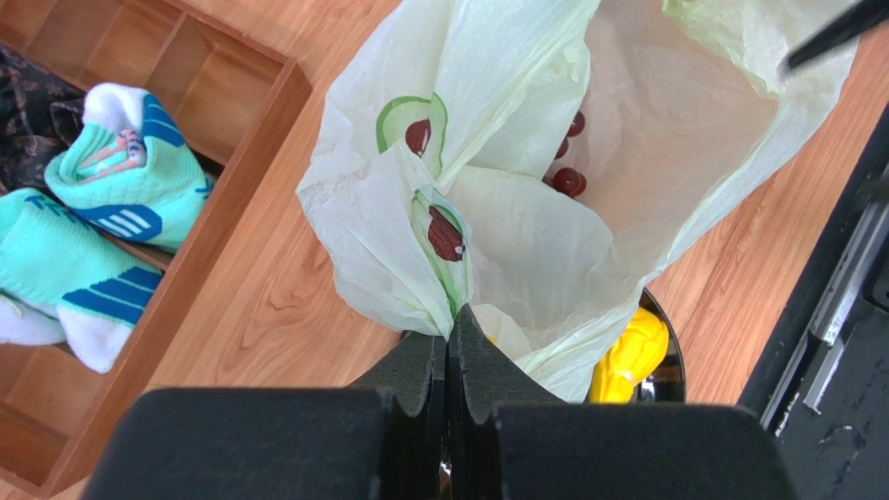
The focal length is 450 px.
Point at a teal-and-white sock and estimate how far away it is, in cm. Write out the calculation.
Position in the image: (140, 200)
Edge pixels: (102, 228), (166, 112)
Apparent size = √((166 - 102)² + (228 - 112)²) = 132 px
Actual size ≈ 8.8 cm
Depth = focal length · actual size / apparent size = 450 · 8.8 / 132 = 30.0 cm
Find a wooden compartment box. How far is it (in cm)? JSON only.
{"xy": [230, 87], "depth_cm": 36.5}
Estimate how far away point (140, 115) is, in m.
0.29
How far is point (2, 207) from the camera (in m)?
0.28
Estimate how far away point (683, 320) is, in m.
0.37
